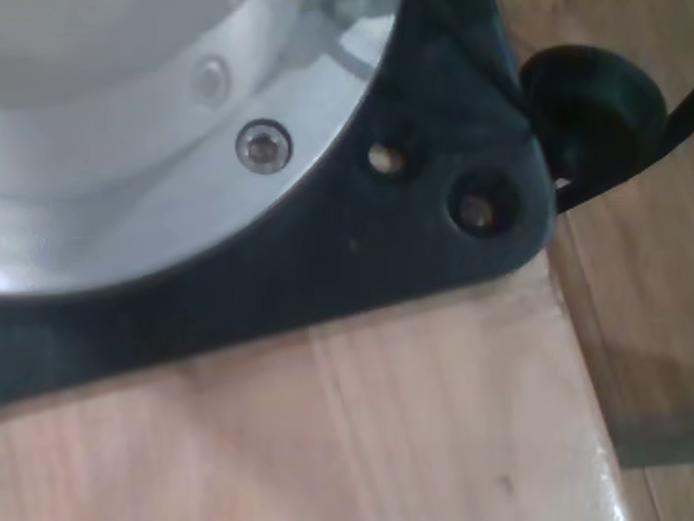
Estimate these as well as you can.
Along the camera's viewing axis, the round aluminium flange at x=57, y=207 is 143mm out.
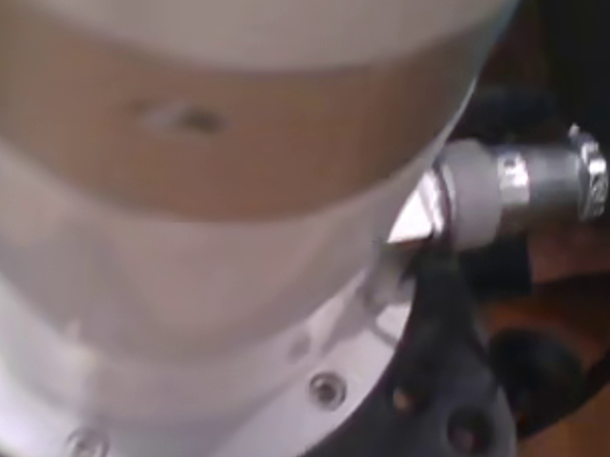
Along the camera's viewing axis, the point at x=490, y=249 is 273mm out.
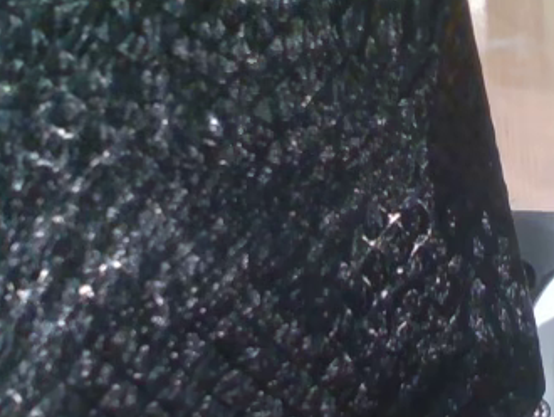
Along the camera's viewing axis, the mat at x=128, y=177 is 235mm out.
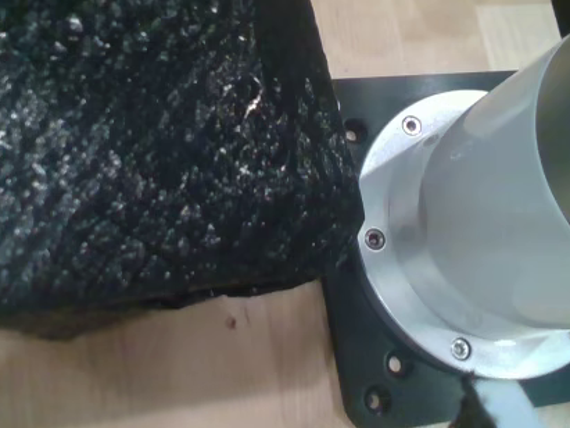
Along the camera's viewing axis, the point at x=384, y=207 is 346mm out.
